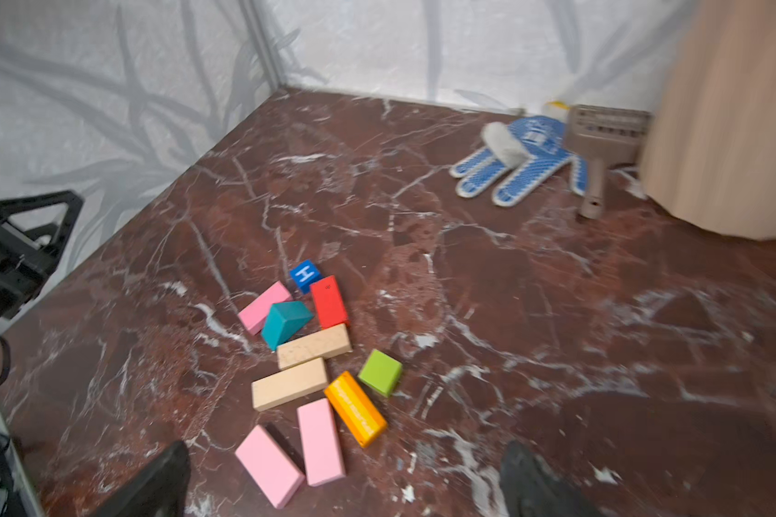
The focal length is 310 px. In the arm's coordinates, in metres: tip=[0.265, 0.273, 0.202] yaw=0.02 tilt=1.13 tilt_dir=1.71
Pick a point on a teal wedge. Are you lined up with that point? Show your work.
Teal wedge: at (285, 321)
Spot straight below the gripper: (401, 499)
Offset right in the image ≈ -0.103 m
Offset up in the image ≈ 0.150 m
Image right, in the arm's axes = (cos(yaw), sin(yaw)) = (cos(0.02), sin(0.02)) = (1.000, 0.020)
Image up, in the arm's axes = (-sin(yaw), cos(yaw)) = (-0.020, 1.000)
Move = offset right × image right + offset up × image up = -0.103 × (1.000, 0.020) + 0.150 × (-0.020, 1.000) = (-0.106, 0.148) m
Target = tip + move = (0.265, 0.273) + (-0.106, 0.148) = (0.159, 0.421) m
Length of the move = √((-0.106)² + 0.148²) = 0.182 m
Lined up (within 0.02 m)? 0.182 ≥ 0.02, so no
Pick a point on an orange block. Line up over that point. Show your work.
Orange block: at (354, 408)
Spot straight below the gripper: (401, 499)
Offset right in the image ≈ -0.033 m
Offset up in the image ≈ 0.064 m
Image right, in the arm's axes = (cos(yaw), sin(yaw)) = (cos(0.02), sin(0.02)) = (1.000, 0.020)
Image up, in the arm's axes = (-sin(yaw), cos(yaw)) = (-0.020, 1.000)
Move = offset right × image right + offset up × image up = -0.033 × (1.000, 0.020) + 0.064 × (-0.020, 1.000) = (-0.034, 0.063) m
Target = tip + move = (0.265, 0.273) + (-0.034, 0.063) = (0.231, 0.336) m
Length of the move = √((-0.034)² + 0.063²) = 0.072 m
Lined up before the move (within 0.02 m)? 0.072 ≥ 0.02, so no
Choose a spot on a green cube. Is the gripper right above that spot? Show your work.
Green cube: at (381, 372)
Spot straight below the gripper: (401, 499)
Offset right in the image ≈ -0.006 m
Offset up in the image ≈ 0.093 m
Image right, in the arm's axes = (cos(yaw), sin(yaw)) = (cos(0.02), sin(0.02)) = (1.000, 0.020)
Image up, in the arm's axes = (-sin(yaw), cos(yaw)) = (-0.020, 1.000)
Move = offset right × image right + offset up × image up = -0.006 × (1.000, 0.020) + 0.093 × (-0.020, 1.000) = (-0.008, 0.093) m
Target = tip + move = (0.265, 0.273) + (-0.008, 0.093) = (0.257, 0.366) m
Length of the move = √((-0.008)² + 0.093²) = 0.093 m
Lined up (within 0.02 m)? 0.093 ≥ 0.02, so no
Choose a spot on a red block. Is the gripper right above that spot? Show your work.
Red block: at (329, 302)
Spot straight below the gripper: (401, 499)
Offset right in the image ≈ -0.058 m
Offset up in the image ≈ 0.173 m
Image right, in the arm's axes = (cos(yaw), sin(yaw)) = (cos(0.02), sin(0.02)) = (1.000, 0.020)
Image up, in the arm's axes = (-sin(yaw), cos(yaw)) = (-0.020, 1.000)
Move = offset right × image right + offset up × image up = -0.058 × (1.000, 0.020) + 0.173 × (-0.020, 1.000) = (-0.061, 0.172) m
Target = tip + move = (0.265, 0.273) + (-0.061, 0.172) = (0.204, 0.445) m
Length of the move = √((-0.061)² + 0.172²) = 0.182 m
Lined up (within 0.02 m)? 0.182 ≥ 0.02, so no
